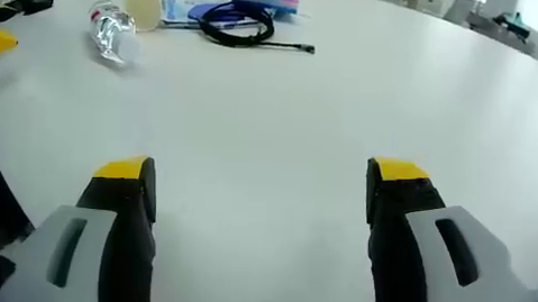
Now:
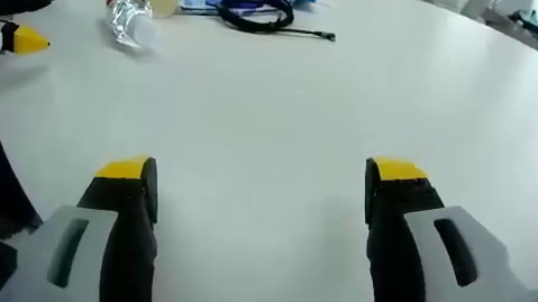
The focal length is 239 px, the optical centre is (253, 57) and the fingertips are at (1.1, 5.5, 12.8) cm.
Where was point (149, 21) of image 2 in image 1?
[133, 37]
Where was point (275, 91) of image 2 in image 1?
[255, 105]
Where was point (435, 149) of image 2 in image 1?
[428, 152]
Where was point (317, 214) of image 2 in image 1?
[310, 223]
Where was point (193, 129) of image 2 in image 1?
[178, 141]
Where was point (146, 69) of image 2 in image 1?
[130, 82]
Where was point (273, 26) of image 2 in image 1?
[253, 39]
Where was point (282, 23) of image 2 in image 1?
[262, 36]
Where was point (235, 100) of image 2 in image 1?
[216, 114]
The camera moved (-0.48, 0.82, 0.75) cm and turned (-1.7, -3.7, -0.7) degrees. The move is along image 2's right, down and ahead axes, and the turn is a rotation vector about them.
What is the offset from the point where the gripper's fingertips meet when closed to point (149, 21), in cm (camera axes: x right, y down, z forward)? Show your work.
Match in image 1: (133, 37)
Lens distortion: too large to triangulate
Estimated depth ≈ 25.0 cm
Right of the camera ≈ -11.7 cm
Down from the camera ≈ -4.1 cm
Offset = (right, down, depth) - fingertips = (-11.7, -4.1, 25.0) - (1.1, 5.5, 12.8) = (-12.8, -9.6, 12.2) cm
Between the fingers? no
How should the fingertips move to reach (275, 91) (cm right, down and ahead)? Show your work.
Match in image 1: (255, 105)
Lens distortion: small
With the camera's turn undone = (255, 105) rotated by (1.7, 3.7, 0.7) degrees = (270, 98)
Parallax in y = 98 - 91 = 7 px, too small to triangulate
Estimated depth ≈ 22.2 cm
Right of the camera = (x - centre x) × depth / focal length = (275 - 253) × 22.2 / 239 = 2.0 cm
Down from the camera = (y - centre y) × depth / focal length = (91 - 57) × 22.2 / 239 = 3.2 cm
Offset = (right, down, depth) - fingertips = (2.0, 3.2, 22.2) - (1.1, 5.5, 12.8) = (0.9, -2.3, 9.4) cm
Between the fingers? no
